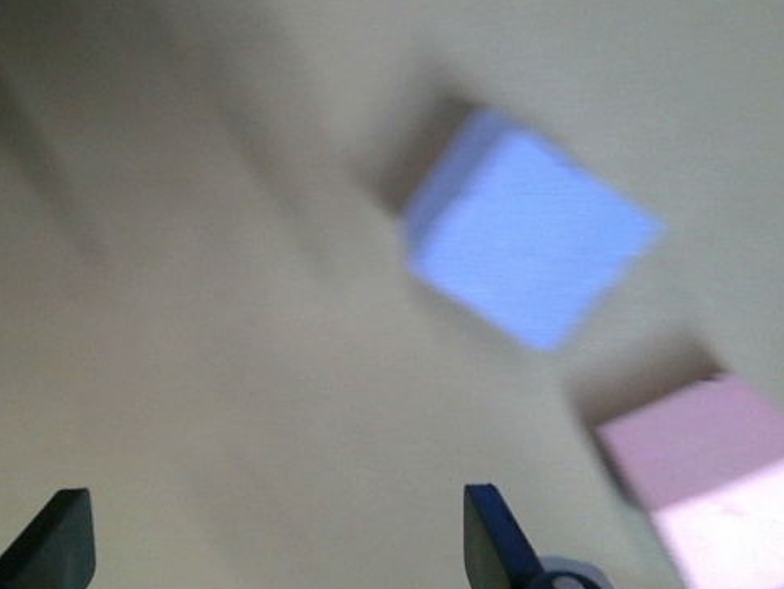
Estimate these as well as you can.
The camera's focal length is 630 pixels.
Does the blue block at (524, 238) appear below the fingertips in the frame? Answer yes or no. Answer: No
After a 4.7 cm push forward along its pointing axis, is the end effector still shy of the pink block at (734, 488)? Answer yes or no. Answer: Yes
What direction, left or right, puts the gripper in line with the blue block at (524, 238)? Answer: Right
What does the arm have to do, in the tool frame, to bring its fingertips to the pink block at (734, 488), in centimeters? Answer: Right 16.8 cm, down 3.4 cm, forward 6.8 cm
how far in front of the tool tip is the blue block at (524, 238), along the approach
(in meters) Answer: 0.049 m
